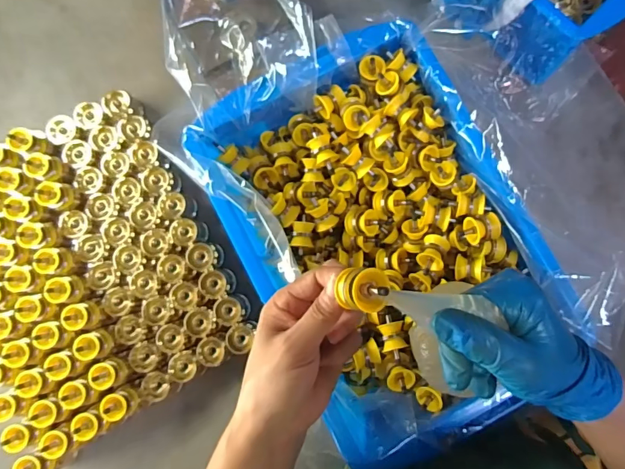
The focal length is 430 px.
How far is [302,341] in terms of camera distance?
26.4 cm

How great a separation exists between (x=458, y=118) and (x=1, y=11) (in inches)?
21.38

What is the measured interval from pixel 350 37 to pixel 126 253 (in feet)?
1.05

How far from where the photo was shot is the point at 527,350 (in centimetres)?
21.3

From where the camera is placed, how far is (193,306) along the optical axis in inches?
18.72

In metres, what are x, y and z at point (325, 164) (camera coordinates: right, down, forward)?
(0.015, -0.067, 0.403)

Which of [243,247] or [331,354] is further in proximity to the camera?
[243,247]

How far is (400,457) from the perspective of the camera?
343 mm

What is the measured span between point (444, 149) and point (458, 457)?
0.27 metres

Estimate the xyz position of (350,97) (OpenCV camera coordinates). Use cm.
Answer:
(3.9, -13.2, 40.5)

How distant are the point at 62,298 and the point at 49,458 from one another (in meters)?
0.15

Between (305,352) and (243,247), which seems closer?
(305,352)

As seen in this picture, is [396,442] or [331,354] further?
[396,442]

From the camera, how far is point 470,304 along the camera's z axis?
0.756ft

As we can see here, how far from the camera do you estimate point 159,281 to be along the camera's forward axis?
1.573 ft

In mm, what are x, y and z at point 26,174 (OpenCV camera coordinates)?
(-286, -63, 482)

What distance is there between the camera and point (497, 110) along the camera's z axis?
1.400ft

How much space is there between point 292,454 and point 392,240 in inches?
7.98

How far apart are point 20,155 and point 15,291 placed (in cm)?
13.9

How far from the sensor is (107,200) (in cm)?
49.4

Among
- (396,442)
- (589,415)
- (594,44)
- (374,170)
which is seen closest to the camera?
(589,415)

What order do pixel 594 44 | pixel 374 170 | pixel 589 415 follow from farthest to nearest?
pixel 594 44 → pixel 374 170 → pixel 589 415

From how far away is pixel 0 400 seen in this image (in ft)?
1.52
